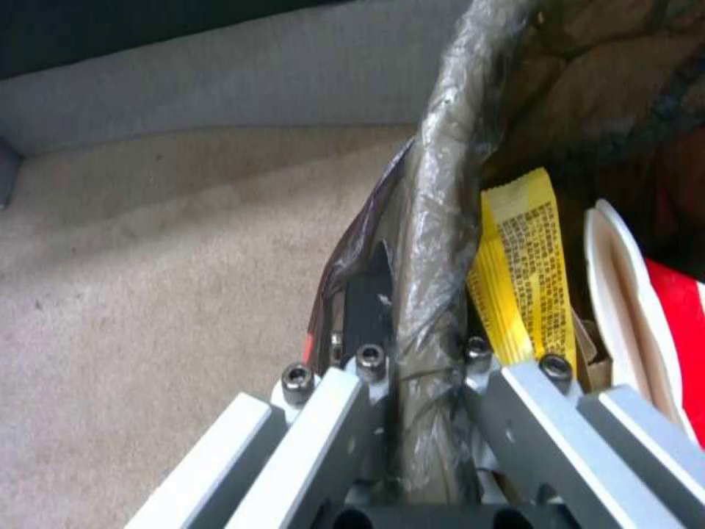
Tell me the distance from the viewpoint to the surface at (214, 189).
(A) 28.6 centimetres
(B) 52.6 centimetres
B
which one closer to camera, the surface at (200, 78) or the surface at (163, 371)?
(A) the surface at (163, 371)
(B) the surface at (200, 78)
A
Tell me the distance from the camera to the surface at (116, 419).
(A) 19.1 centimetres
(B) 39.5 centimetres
B
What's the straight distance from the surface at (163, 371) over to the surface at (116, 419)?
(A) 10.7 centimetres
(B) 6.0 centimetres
B
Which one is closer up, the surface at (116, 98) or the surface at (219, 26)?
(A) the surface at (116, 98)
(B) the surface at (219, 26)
B
